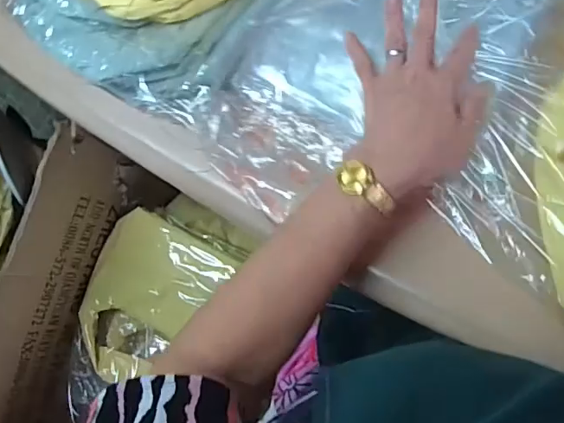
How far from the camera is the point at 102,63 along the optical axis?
0.468 metres

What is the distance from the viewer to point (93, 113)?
563 mm

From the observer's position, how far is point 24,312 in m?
0.784

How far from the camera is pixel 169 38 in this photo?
1.518 feet

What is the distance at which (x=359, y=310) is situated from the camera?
50.4cm

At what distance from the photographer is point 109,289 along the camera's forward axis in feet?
3.007

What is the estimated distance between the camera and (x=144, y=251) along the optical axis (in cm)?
90.9

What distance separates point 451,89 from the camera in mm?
389

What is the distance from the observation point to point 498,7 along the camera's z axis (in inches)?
16.76
